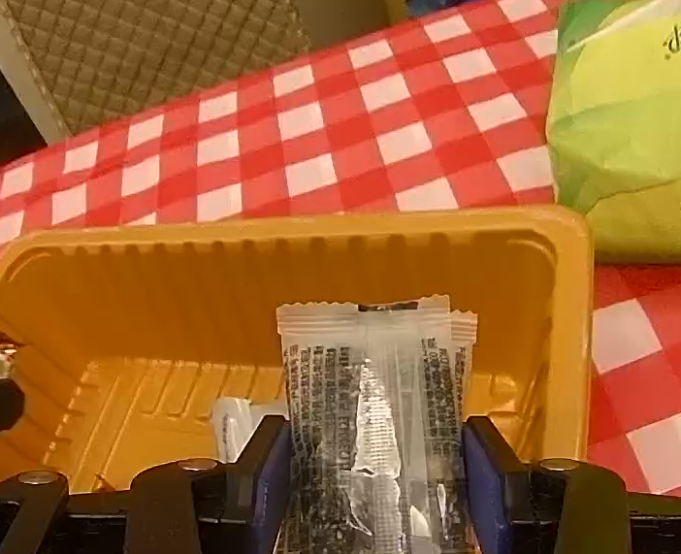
**Question:** hey which is further back, the spot at (358, 11) or the spot at (645, 119)
**Answer:** spot at (358, 11)

**Question:** Can you estimate how far the spot at (602, 552) is from the spot at (230, 407) in centimeters?
**Answer:** 21.4

**Question:** Estimate the distance from the camera to the spot at (602, 552). Report lengths in centimeters.
**Answer:** 7.2

**Question:** Estimate depth: the spot at (432, 501). Report lengths in centimeters.
**Answer:** 12.7

**Question:** Estimate how far from the lens the spot at (230, 407) is. Report lengths in centimeters.
**Answer:** 27.2

**Question:** Farther one, the spot at (105, 253) or the spot at (340, 16)?
**Answer:** spot at (340, 16)

**Question:** Estimate, in the real 3D scene, the distance from the spot at (105, 253) to the spot at (358, 11). Report lengths in centimeters.
**Answer:** 107.0

**Question:** Measure the spot at (432, 501) to the spot at (340, 16), straight line. Report lengths in centimeters.
**Answer:** 125.0

